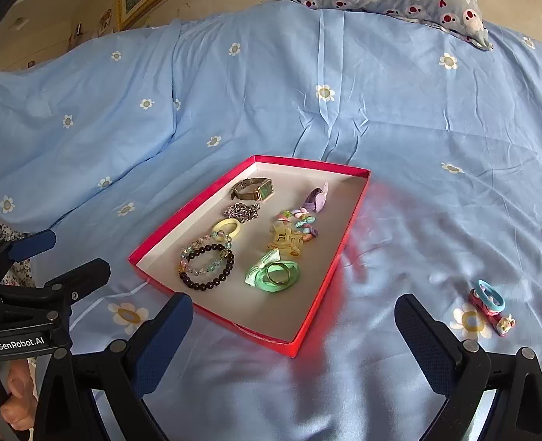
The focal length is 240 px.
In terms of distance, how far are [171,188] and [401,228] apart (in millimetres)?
426

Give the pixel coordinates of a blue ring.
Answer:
[488,302]

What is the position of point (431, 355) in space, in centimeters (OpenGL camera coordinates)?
(5.5, -4.8, -6.1)

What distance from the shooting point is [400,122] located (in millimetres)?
435

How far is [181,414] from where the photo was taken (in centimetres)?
12.2

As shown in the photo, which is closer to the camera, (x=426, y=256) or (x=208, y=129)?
(x=426, y=256)

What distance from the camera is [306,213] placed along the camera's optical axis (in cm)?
30.8

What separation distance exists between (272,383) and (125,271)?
0.738 feet

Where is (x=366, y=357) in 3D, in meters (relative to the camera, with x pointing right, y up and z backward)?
(0.066, -0.099, -0.143)

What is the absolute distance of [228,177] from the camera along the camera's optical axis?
0.380m

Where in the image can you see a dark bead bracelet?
(208, 269)

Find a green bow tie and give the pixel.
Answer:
(273, 273)

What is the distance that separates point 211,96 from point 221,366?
0.726 metres

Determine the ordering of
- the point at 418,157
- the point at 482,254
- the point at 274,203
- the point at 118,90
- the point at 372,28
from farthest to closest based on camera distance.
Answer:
1. the point at 118,90
2. the point at 372,28
3. the point at 418,157
4. the point at 274,203
5. the point at 482,254

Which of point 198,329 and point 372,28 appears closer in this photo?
point 198,329

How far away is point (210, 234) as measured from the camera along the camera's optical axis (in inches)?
11.41

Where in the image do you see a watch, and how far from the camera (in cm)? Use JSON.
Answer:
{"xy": [254, 189], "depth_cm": 36.7}

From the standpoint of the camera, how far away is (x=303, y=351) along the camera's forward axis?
16.2 cm

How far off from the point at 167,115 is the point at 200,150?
272mm

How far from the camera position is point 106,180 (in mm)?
578

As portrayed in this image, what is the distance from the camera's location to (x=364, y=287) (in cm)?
20.3

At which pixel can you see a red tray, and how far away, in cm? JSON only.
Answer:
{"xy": [322, 289], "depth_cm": 19.1}
